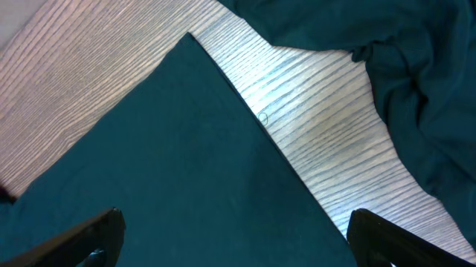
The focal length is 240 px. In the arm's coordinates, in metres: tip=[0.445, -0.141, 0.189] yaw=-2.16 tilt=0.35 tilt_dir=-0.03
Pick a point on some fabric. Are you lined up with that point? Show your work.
Fabric: at (410, 35)
Spot straight below the gripper: (267, 141)
Offset right in the picture ~ 0.129 m
Offset up in the picture ~ 0.107 m
Picture right, in the arm's axes = (cos(yaw), sin(yaw)) = (cos(-2.16), sin(-2.16)) = (-0.556, -0.831)
Picture up, in the arm's axes = (-sin(yaw), cos(yaw)) = (0.831, -0.556)
Move = offset right * picture right + offset up * picture up = 0.129 * (-0.556, -0.831) + 0.107 * (0.831, -0.556) = (0.017, -0.167) m
Target = tip + move = (0.445, -0.141) + (0.017, -0.167) = (0.462, -0.308) m
Distance to move = sqrt(0.017**2 + (-0.167)**2) = 0.168 m
Lined up (within 0.02 m)? 0.168 >= 0.02, so no
